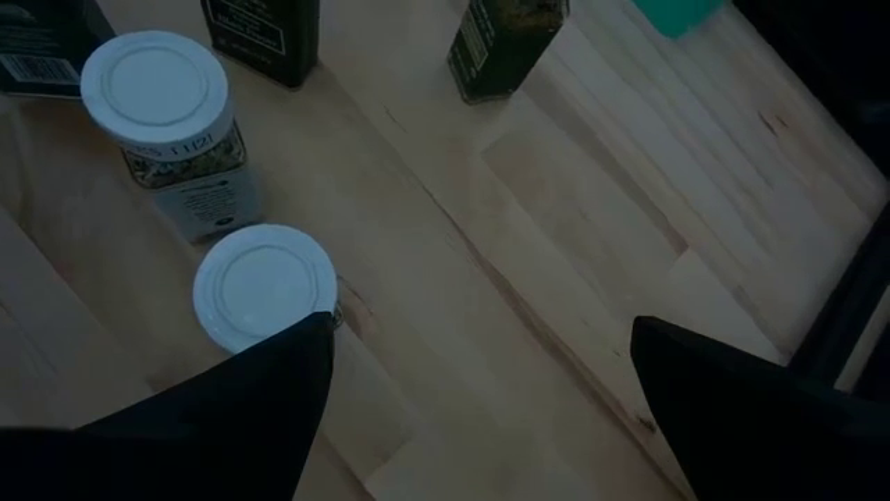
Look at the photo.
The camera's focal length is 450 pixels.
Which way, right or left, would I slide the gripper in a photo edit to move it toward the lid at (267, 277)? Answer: left
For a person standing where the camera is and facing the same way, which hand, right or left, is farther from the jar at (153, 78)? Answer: right
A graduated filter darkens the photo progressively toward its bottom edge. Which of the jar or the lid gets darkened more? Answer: the lid
